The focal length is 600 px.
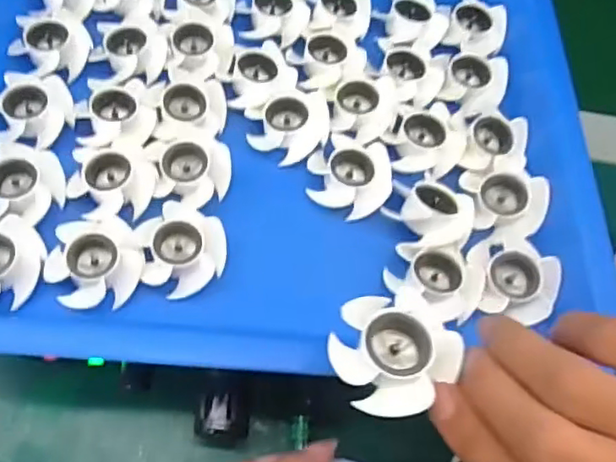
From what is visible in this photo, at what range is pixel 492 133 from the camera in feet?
1.114

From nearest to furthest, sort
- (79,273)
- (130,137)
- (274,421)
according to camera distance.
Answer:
(79,273), (130,137), (274,421)

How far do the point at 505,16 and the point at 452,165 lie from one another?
0.112m

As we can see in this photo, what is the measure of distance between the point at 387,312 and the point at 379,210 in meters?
0.101

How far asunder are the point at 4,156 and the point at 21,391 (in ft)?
0.418

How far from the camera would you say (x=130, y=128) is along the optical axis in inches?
11.96

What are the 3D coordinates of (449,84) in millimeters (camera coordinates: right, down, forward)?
(80, -84, 350)

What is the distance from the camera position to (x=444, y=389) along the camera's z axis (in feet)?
0.704

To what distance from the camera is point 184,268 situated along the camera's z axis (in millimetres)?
276

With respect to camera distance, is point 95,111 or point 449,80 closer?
point 95,111

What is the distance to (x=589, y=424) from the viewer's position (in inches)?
7.03

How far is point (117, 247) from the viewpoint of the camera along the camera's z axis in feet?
0.897

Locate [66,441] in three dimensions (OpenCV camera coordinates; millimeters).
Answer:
(-128, 111, 312)

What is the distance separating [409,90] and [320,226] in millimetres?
95

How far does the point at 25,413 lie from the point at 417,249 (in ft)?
0.728

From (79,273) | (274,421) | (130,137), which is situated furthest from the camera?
(274,421)

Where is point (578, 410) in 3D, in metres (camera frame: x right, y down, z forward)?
(0.075, 0.050, 0.180)

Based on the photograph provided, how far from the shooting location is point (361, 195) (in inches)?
12.31

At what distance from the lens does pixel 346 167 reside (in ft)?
1.040

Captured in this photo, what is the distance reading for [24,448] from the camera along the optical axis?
307 mm

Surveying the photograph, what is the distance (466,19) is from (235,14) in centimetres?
14.1

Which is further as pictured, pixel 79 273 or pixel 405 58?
pixel 405 58

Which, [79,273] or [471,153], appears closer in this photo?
[79,273]
